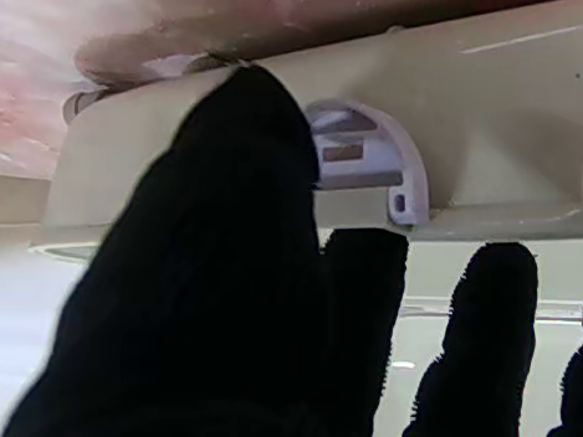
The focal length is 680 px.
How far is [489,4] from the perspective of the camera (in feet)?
0.568

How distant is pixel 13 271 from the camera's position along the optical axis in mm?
468

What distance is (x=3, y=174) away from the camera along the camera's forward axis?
45.3cm

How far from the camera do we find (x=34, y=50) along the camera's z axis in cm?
24.3

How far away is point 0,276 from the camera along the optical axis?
1.534 feet
